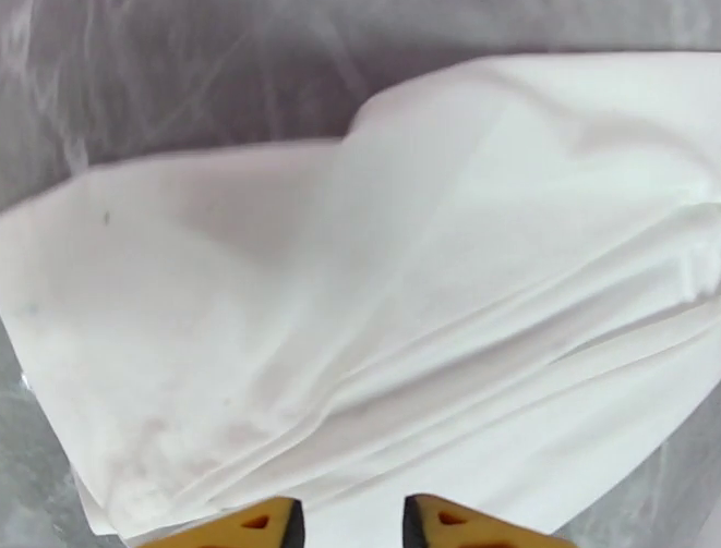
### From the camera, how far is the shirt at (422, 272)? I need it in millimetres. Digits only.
176

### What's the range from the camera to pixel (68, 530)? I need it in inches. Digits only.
5.3

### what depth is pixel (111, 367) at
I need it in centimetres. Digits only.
13.6

